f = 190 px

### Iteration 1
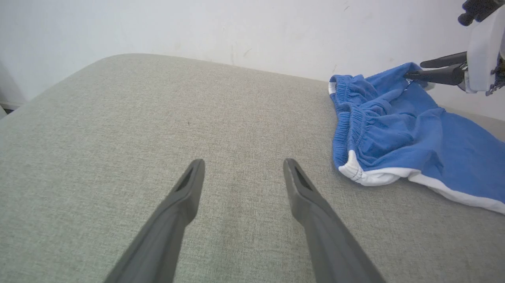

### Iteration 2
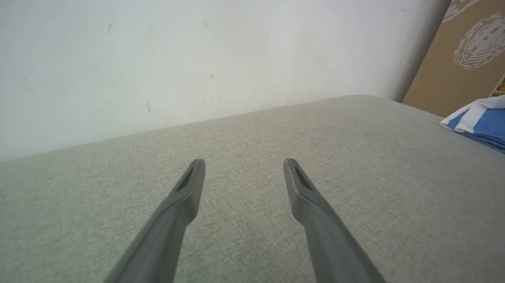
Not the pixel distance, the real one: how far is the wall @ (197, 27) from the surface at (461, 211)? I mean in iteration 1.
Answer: 57.2 centimetres
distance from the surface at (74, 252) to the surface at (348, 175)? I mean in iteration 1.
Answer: 21.6 centimetres
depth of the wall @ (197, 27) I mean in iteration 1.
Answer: 46.6 centimetres
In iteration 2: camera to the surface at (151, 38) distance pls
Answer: 30.7 centimetres
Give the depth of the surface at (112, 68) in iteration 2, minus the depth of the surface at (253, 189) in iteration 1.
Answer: 12.9 centimetres
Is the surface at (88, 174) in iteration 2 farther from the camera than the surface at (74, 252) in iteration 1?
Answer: yes
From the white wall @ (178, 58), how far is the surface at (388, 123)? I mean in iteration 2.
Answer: 38.1 centimetres
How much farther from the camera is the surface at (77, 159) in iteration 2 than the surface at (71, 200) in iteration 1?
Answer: 4.5 centimetres
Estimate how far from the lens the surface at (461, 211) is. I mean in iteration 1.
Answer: 17.6 centimetres
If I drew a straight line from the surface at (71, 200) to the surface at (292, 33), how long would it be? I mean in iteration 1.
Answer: 50.2 centimetres
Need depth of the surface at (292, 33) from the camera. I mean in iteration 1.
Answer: 45.4 centimetres
